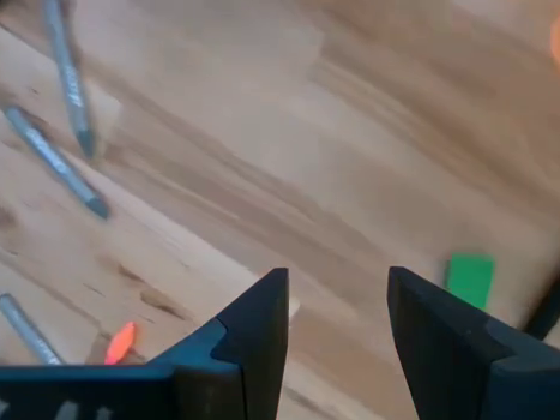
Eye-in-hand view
Operator: A hand reaching in from which edge of the photo is less likely to knock the green eraser, left or right?
Robot: left
Operator: If this photo were flipped left-to-right, on which side would the green eraser appear, left or right?
Robot: left
